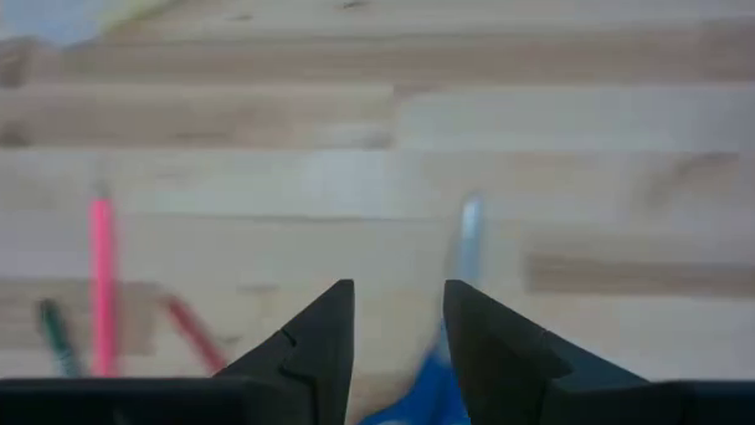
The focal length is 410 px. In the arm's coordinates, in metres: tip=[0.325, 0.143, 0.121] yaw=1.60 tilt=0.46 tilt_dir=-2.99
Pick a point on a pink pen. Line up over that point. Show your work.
Pink pen: at (103, 298)
Where the gripper would land: (392, 278)
Error right in the image ≈ -0.183 m
Error up in the image ≈ -0.014 m
Image right, in the arm's axes = (cos(yaw), sin(yaw)) = (cos(1.60), sin(1.60)) = (-0.029, 1.000)
Image up, in the arm's axes = (-sin(yaw), cos(yaw)) = (-1.000, -0.029)
Move = error right × image right + error up × image up = -0.183 × (-0.029, 1.000) + (-0.014) × (-1.000, -0.029) = (0.019, -0.183) m
Target = tip + move = (0.325, 0.143) + (0.019, -0.183) = (0.344, -0.040) m
Length of the move = √(0.019² + (-0.183)²) = 0.184 m
Lined up before the move (within 0.02 m)? 0.184 ≥ 0.02, so no
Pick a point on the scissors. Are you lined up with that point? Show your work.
Scissors: at (429, 411)
Where the gripper would land: (392, 278)
Error right in the image ≈ 0.020 m
Error up in the image ≈ -0.075 m
Image right, in the arm's axes = (cos(yaw), sin(yaw)) = (cos(1.60), sin(1.60)) = (-0.029, 1.000)
Image up, in the arm's axes = (-sin(yaw), cos(yaw)) = (-1.000, -0.029)
Move = error right × image right + error up × image up = 0.020 × (-0.029, 1.000) + (-0.075) × (-1.000, -0.029) = (0.074, 0.022) m
Target = tip + move = (0.325, 0.143) + (0.074, 0.022) = (0.399, 0.165) m
Length of the move = √(0.074² + 0.022²) = 0.077 m
Lined up (within 0.02 m)? 0.077 ≥ 0.02, so no
